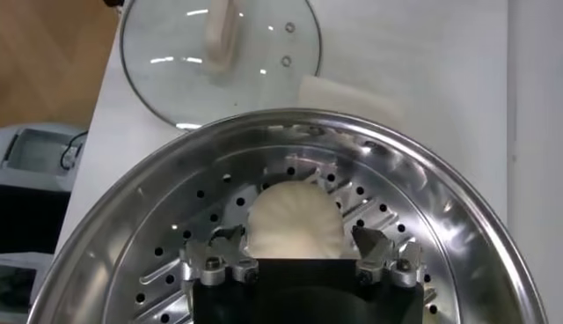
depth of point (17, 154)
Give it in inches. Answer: Close to 34.8 in.
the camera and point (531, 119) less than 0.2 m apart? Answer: No.
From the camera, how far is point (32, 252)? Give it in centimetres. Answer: 79.1 cm or so.
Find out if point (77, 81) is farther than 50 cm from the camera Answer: Yes.
